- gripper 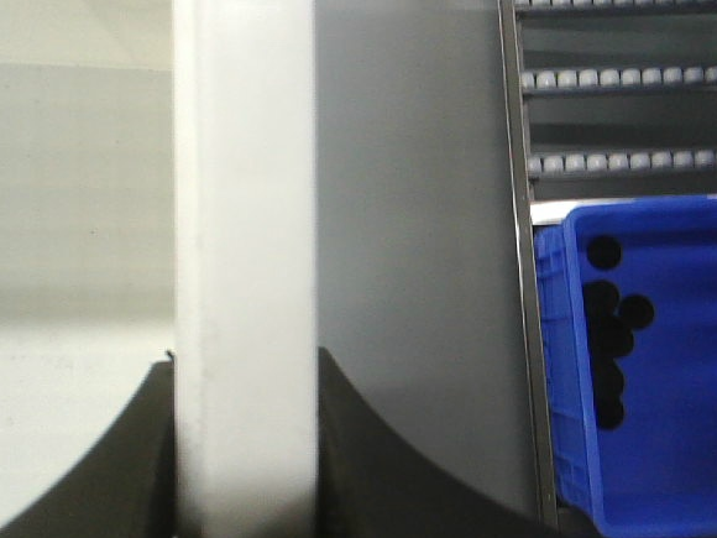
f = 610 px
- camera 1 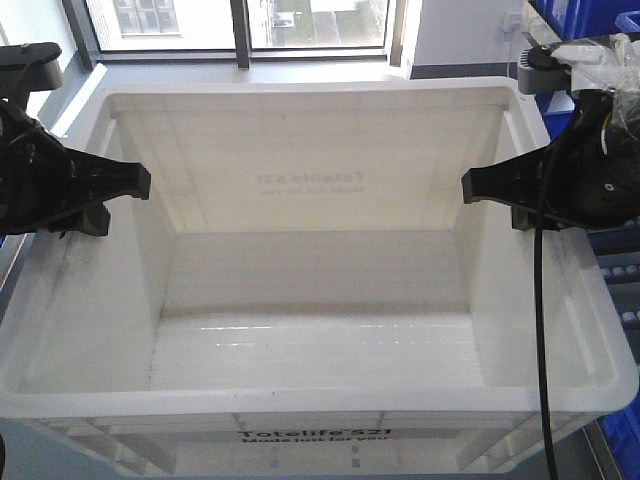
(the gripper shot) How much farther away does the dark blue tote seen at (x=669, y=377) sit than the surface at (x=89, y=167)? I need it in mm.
~577 millimeters.
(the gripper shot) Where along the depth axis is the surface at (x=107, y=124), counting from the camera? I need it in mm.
~306 millimeters.
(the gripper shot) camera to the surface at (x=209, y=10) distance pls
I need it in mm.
~82 millimeters.
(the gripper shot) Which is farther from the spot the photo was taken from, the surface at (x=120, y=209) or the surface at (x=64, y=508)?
The surface at (x=120, y=209).
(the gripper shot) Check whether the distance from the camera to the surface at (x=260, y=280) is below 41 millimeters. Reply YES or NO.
NO.
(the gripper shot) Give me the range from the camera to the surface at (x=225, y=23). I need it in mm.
~82 millimeters.
